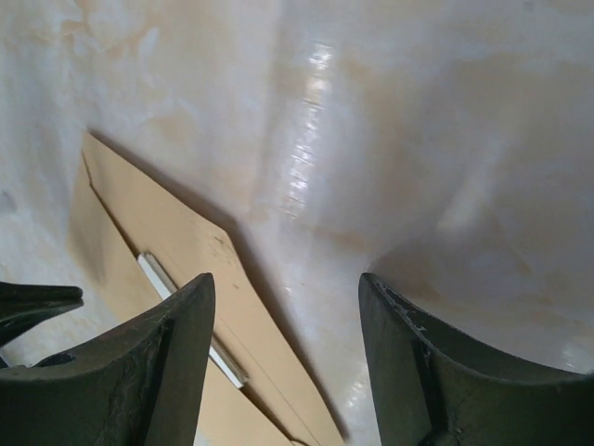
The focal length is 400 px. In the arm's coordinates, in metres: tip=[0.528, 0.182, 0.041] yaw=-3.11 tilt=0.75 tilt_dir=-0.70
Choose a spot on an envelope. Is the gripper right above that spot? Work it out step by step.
Envelope: at (130, 218)
Where the gripper would land: (314, 262)
Gap right in the picture ≈ -0.129 m
Gap up in the picture ≈ -0.011 m (as if seen from straight overhead; perspective puts the point's pixel above the landing spot)
Picture right, in the arm's axes = (cos(yaw), sin(yaw)) = (cos(-3.11), sin(-3.11)) = (-1.000, -0.032)
Picture up, in the arm's axes = (-sin(yaw), cos(yaw)) = (0.032, -1.000)
Move = gap right · picture right + gap up · picture up = -0.129 · (-1.000, -0.032) + (-0.011) · (0.032, -1.000) = (0.129, 0.015) m
Target = tip + move = (0.528, 0.182) + (0.129, 0.015) = (0.657, 0.197) m
Distance to move = √(0.129² + 0.015²) = 0.130 m
Lined up (within 0.02 m)? 0.130 ≥ 0.02, so no
